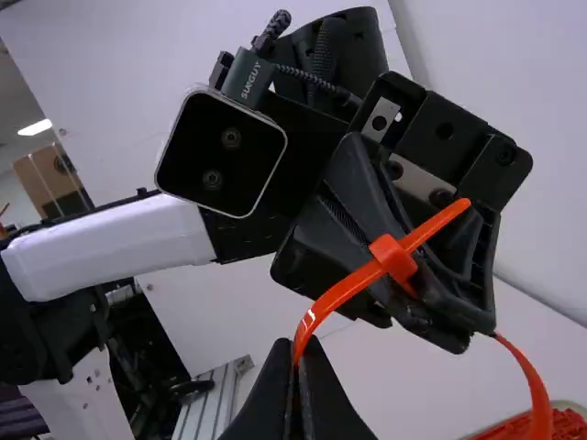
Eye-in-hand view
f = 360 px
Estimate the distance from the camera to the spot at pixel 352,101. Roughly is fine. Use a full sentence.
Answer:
Seen from the camera, the spot at pixel 352,101 lies at a depth of 20 cm.
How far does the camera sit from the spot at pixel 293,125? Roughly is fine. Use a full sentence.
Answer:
The distance from the camera to the spot at pixel 293,125 is 16 cm.
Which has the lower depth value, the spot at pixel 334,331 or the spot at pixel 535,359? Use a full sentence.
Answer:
Comparing the spot at pixel 334,331 with the spot at pixel 535,359, the nearer to the camera is the spot at pixel 535,359.
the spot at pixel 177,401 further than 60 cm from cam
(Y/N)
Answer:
Y
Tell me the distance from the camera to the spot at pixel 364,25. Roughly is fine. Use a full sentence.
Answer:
As far as I can tell, the spot at pixel 364,25 is 19 cm from the camera.
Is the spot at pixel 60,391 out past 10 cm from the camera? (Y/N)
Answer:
Y
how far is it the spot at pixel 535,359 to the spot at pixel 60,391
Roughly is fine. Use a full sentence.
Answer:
The distance of the spot at pixel 535,359 from the spot at pixel 60,391 is about 66 cm.
